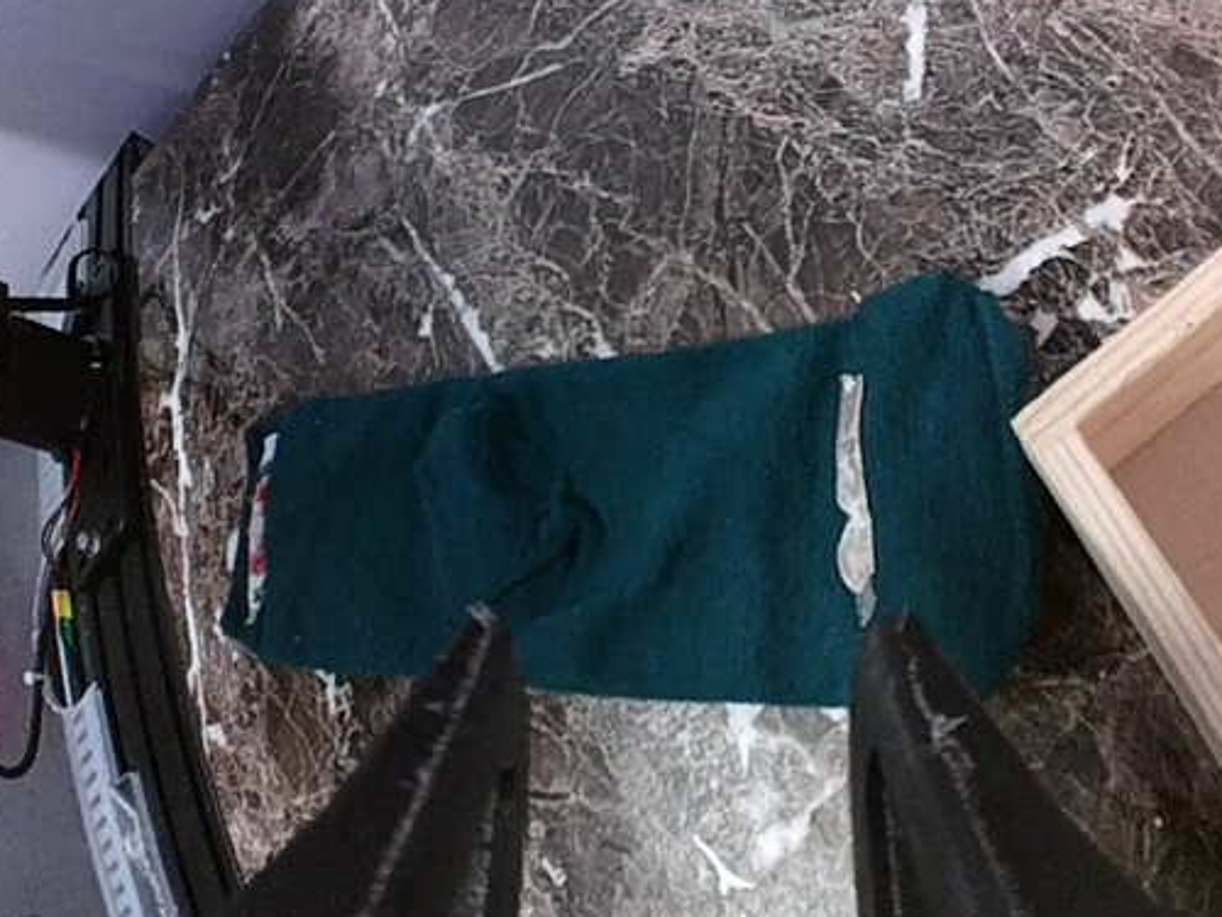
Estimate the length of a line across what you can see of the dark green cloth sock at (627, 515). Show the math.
Physical size ≈ 8.1 cm
Edges: (613, 360), (644, 696)
Size in pixels = √((644 - 613)² + (696 - 360)²) = 337 px
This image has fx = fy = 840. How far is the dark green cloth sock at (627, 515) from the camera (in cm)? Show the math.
Depth = focal length × physical size / size in pixels = 840 × 8.1 / 337 = 20.2 cm
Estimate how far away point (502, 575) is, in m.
0.189
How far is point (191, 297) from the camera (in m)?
0.348
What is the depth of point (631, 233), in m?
0.225
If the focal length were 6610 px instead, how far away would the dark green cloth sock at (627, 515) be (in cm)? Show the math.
Depth = focal length × physical size / size in pixels = 6610 × 8.1 / 337 = 158.9 cm
